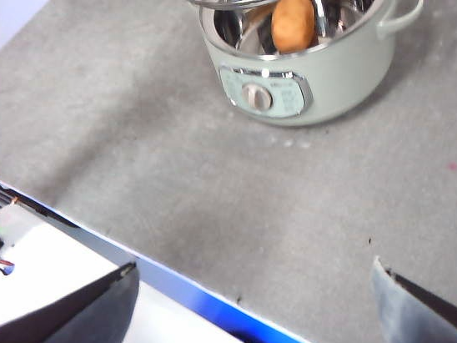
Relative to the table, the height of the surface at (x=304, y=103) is 2.8 inches.
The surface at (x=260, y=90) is 3.7 inches above the table.
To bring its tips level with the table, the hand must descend 11.1 inches.
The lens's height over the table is 16.1 inches.
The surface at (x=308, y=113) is 1.8 inches above the table.
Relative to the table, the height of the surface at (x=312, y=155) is 0.0 inches.
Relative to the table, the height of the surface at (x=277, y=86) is 3.9 inches.
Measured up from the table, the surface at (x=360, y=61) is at 3.5 inches.
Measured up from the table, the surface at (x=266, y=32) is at 2.1 inches.
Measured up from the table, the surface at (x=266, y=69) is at 4.6 inches.
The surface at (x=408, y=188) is 0.0 inches above the table.
